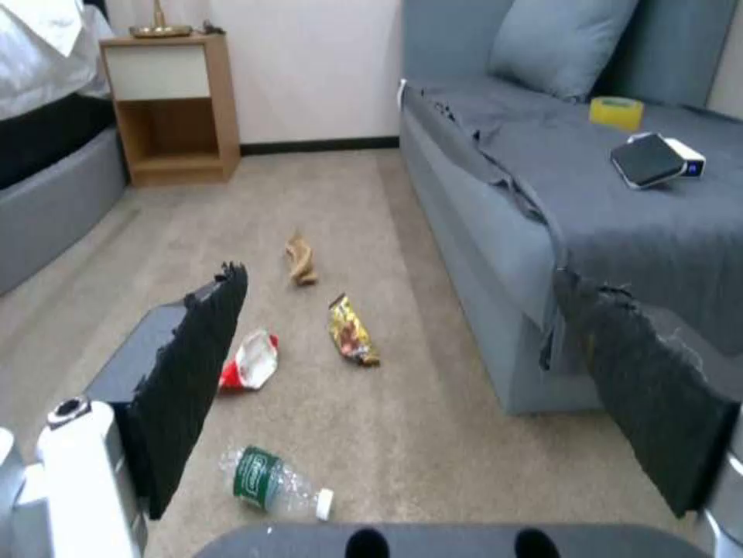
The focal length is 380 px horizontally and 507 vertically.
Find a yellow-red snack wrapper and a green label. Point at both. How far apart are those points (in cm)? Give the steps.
Yellow-red snack wrapper: pixel (349, 334), depth: about 86.3 cm
Green label: pixel (251, 487), depth: about 55.5 cm
Gap across the image: about 18.5 cm
Depth gap = 86.3 - 55.5 = 30.8 cm
Total distance = sqrt(gap across the image^2 + depth gap^2) = sqrt(18.5^2 + 30.8^2) = 35.9 cm
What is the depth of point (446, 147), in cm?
99.3
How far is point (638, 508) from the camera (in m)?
0.580
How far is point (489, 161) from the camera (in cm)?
75.7
